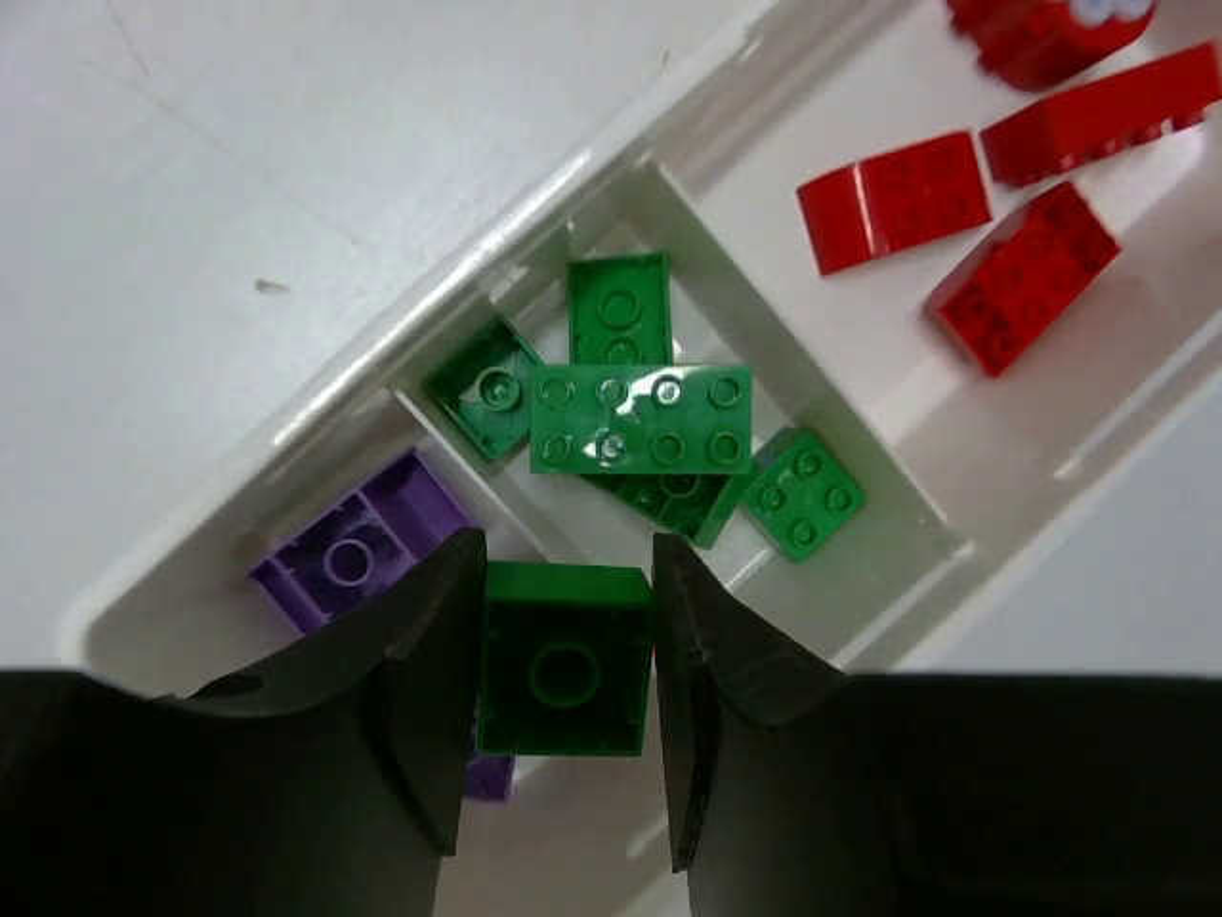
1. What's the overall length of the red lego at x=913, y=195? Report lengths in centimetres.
Approx. 5.7 cm
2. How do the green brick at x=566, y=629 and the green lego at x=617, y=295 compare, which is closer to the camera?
The green brick
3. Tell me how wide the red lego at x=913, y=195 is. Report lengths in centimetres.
Approx. 3.0 cm
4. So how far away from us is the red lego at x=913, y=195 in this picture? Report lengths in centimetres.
Approx. 24.2 cm
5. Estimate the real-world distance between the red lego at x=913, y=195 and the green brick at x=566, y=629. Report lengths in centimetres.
Approx. 19.2 cm
